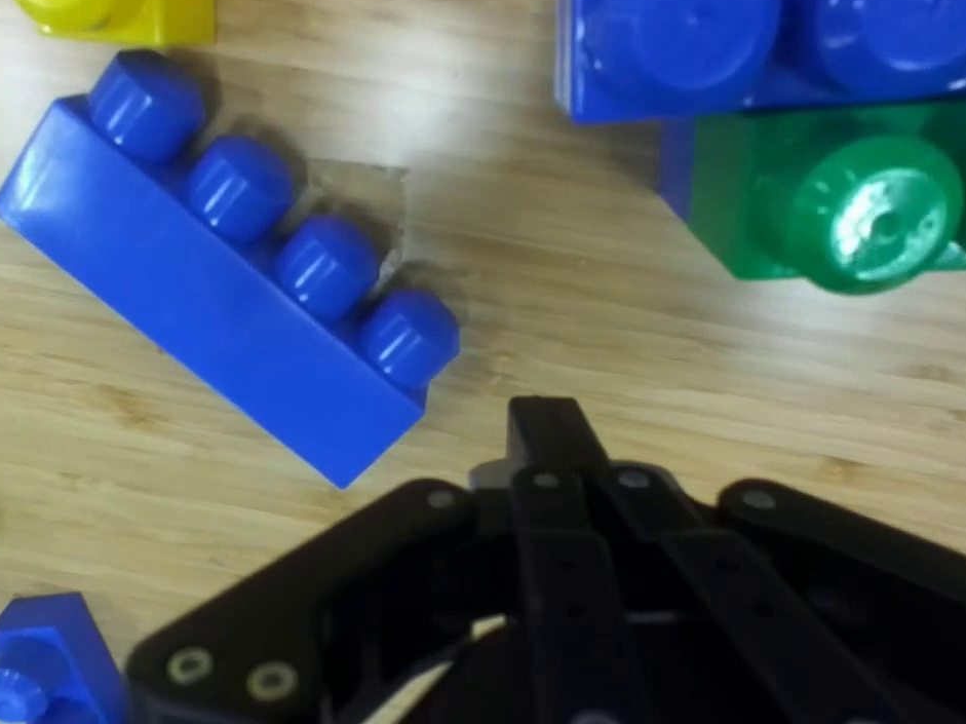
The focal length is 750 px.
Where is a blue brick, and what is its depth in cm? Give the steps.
Location: (152, 222)
Opposite edges: (48, 110), (421, 415)
Apparent span = √((421 - 48)² + (415 - 110)²) = 482 px
Actual span ≈ 12.6 cm
Depth = focal length · actual span / apparent span = 750 · 12.6 / 482 = 19.6 cm
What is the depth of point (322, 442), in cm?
22.1
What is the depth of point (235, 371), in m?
0.21
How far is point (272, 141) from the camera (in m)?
0.22
